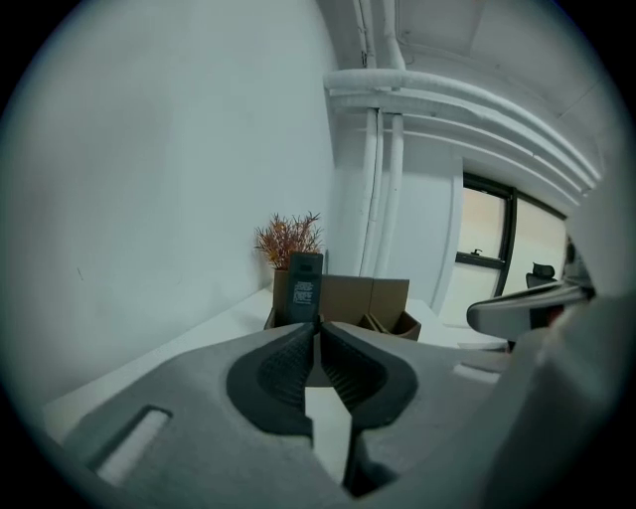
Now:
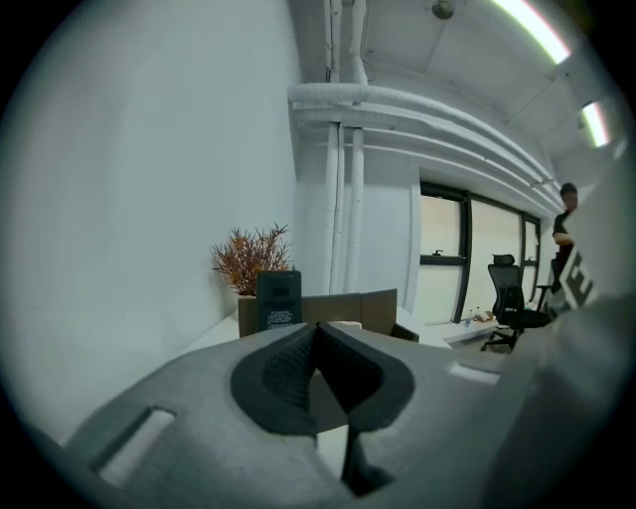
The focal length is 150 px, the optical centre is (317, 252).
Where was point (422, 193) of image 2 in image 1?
[465, 185]
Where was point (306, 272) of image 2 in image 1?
[337, 256]
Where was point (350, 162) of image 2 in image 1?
[389, 149]
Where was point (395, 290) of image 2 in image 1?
[407, 281]
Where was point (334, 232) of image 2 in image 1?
[368, 220]
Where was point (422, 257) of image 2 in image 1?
[459, 255]
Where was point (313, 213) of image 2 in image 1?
[349, 199]
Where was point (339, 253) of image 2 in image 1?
[372, 241]
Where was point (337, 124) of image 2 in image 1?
[376, 110]
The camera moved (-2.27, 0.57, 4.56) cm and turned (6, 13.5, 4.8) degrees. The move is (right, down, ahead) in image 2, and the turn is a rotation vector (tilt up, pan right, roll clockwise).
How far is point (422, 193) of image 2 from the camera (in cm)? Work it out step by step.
Same point in image 1: (465, 185)
Lens distortion: too large to triangulate
Depth ~ 145.0 cm
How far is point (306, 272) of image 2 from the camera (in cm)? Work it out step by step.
Same point in image 1: (337, 256)
Lens distortion: small
Corrected for the turn = (337, 256) rotated by (-6, -13.5, -4.8) degrees = (302, 272)
Disparity in x = 302 - 306 = -4 px, too small to triangulate
Depth ~ 128.0 cm
